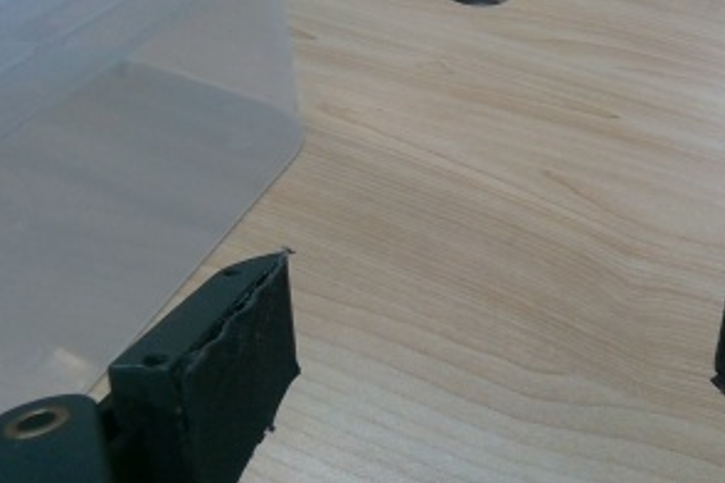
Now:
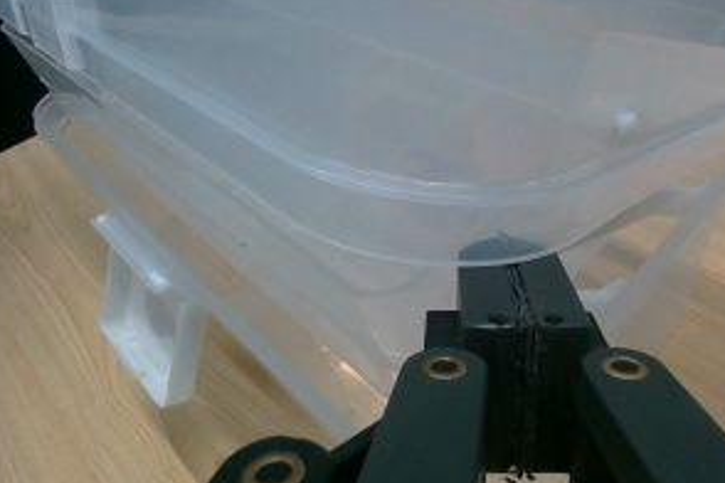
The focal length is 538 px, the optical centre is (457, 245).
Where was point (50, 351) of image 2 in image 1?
out of view
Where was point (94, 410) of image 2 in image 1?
out of view
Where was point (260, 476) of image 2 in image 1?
on the gripper
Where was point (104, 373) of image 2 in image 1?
out of view
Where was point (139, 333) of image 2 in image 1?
out of view
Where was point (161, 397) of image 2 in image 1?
out of view
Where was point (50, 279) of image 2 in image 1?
out of view
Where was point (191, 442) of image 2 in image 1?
out of view
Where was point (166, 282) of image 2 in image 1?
out of view
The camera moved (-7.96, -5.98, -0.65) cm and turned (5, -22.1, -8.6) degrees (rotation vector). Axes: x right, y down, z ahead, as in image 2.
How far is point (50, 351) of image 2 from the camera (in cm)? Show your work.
Same point in image 1: out of view, so can't triangulate
Depth by eye ≈ 29.9 cm
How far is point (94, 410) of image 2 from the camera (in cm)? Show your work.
Same point in image 1: out of view, so can't triangulate
Depth by eye ≈ 26.8 cm
